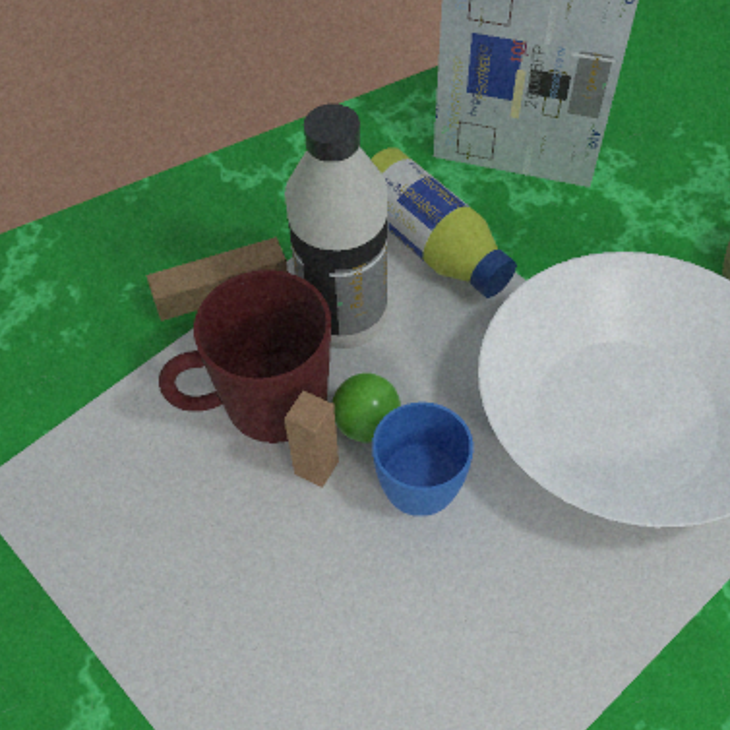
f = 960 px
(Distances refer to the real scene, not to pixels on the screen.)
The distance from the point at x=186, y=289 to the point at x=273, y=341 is 7 cm.
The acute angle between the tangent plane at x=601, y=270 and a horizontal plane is 55°.
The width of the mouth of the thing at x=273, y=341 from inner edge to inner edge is 7 cm.
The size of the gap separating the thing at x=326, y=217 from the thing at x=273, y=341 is 1 cm.
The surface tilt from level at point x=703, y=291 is 53°.
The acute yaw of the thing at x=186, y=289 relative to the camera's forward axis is 72°.
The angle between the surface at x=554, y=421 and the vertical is 90°.
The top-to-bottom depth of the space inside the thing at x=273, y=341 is 7 cm.
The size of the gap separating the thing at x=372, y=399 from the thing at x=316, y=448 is 1 cm.
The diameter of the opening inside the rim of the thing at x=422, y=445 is 5 cm.
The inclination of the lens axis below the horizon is 56°.
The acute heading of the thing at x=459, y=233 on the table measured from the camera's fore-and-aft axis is 39°.
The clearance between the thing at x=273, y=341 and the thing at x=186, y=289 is 5 cm.
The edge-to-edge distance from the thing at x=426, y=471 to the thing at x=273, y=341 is 4 cm.
